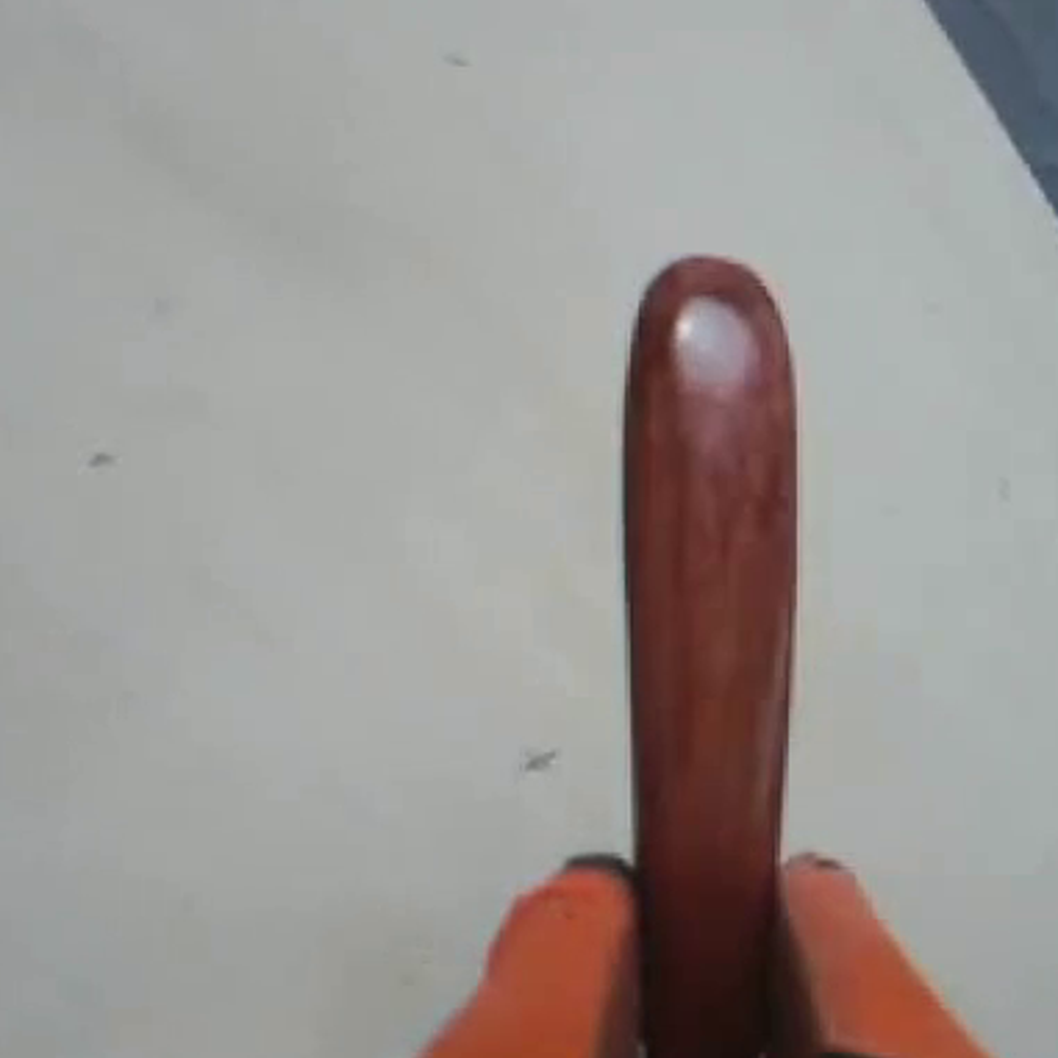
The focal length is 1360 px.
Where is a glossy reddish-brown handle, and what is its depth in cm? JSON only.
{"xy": [709, 387], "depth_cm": 9.8}
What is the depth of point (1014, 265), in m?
0.356
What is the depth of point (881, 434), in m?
0.309
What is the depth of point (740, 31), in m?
0.305
